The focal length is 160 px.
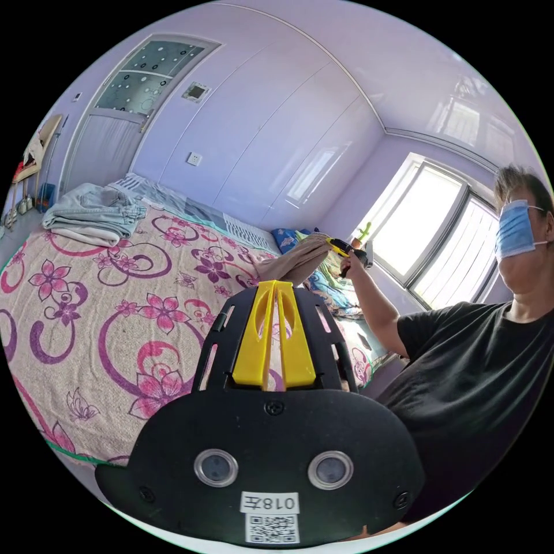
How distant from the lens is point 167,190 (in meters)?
1.151

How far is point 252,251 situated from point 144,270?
2.748ft

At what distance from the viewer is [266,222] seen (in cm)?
192.7

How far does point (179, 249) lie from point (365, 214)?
2033 millimetres

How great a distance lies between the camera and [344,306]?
1.161m

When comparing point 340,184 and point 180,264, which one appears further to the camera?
point 340,184

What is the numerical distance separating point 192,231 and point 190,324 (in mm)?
668

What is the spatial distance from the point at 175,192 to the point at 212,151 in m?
0.531

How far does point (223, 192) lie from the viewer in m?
1.496

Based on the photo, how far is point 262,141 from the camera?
1.280m

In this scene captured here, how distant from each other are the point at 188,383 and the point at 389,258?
2007 millimetres

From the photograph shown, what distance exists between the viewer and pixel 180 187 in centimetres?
126.8

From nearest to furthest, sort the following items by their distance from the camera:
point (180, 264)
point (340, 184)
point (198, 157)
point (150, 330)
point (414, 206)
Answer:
point (150, 330) < point (180, 264) < point (198, 157) < point (414, 206) < point (340, 184)

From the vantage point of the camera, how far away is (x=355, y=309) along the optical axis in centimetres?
126.2

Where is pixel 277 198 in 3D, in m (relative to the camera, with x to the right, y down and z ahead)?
(-0.012, -0.988, 1.775)

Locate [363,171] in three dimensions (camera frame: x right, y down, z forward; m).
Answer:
(1.215, -1.583, 1.816)

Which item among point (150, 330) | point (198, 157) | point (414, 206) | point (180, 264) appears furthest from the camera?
point (414, 206)

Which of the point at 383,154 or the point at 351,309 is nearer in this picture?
the point at 351,309

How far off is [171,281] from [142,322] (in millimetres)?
213

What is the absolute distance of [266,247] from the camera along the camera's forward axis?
156.5 cm

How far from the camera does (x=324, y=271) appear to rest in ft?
4.552

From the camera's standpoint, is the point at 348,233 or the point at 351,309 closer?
the point at 351,309

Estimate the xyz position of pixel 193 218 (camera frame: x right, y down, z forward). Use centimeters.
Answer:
(-61.6, -45.8, 102.7)
